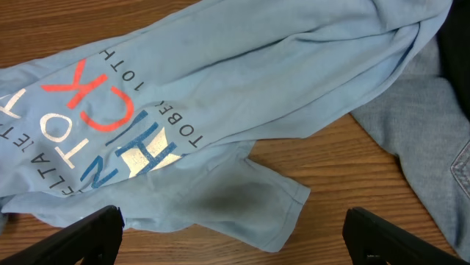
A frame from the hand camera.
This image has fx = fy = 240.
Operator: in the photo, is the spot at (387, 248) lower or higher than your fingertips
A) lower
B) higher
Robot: A
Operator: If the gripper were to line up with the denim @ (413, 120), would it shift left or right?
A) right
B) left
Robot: A
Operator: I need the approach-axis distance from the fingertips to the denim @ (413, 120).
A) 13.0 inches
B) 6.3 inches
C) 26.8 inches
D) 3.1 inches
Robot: B
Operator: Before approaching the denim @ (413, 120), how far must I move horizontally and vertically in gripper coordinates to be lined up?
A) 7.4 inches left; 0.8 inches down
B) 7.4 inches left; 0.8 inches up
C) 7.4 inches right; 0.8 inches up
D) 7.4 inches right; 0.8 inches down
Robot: D
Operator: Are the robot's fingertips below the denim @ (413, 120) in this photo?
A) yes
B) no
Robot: A
